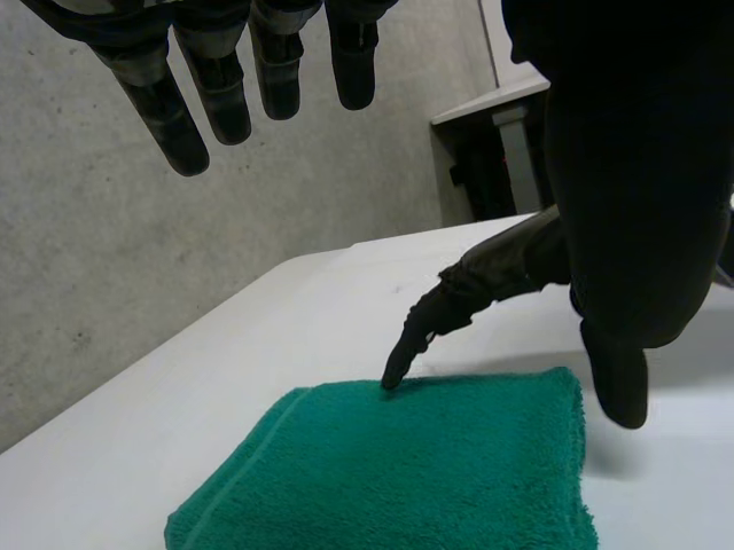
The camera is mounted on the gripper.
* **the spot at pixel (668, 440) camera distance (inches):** 9.8
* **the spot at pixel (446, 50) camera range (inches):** 75.3
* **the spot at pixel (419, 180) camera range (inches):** 61.8
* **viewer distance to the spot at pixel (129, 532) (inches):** 12.8
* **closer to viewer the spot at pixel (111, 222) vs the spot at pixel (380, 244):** spot at pixel (111, 222)
